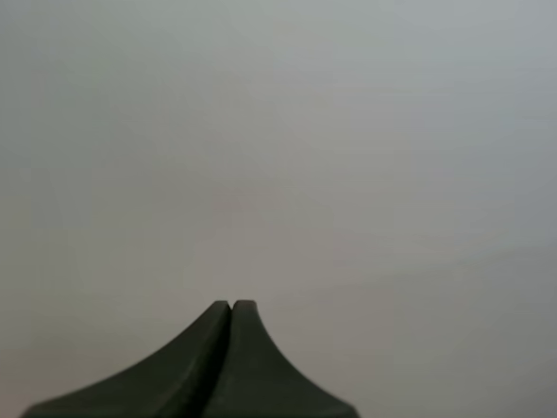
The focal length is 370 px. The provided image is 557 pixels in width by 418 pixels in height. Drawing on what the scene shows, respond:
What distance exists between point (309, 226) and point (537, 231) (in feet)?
0.65

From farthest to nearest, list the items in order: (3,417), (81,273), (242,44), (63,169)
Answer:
(3,417) > (81,273) > (63,169) > (242,44)

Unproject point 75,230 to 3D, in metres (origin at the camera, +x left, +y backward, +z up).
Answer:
(0.185, -0.329, -0.020)

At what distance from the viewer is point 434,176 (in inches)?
11.72

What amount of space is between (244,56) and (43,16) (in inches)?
6.01

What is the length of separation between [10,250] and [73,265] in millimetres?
60

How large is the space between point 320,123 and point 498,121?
0.14 m

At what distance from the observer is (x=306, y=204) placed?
309 millimetres

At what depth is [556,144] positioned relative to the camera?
28.7 centimetres

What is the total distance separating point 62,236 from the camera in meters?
0.33

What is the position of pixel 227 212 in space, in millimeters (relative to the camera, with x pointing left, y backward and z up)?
(44, -315, -3)

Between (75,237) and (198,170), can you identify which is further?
(75,237)

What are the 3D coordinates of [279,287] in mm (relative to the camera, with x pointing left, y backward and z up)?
(-1, -343, -74)

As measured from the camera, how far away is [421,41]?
0.27m

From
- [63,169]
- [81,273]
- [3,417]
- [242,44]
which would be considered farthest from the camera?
[3,417]

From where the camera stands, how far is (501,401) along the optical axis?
38.9cm

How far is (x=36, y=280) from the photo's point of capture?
0.35 meters

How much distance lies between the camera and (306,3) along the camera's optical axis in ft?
0.87

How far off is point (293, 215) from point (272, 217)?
18 mm

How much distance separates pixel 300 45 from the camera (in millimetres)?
274

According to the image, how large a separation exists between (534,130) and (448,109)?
0.07 meters

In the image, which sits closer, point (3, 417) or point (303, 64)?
point (303, 64)
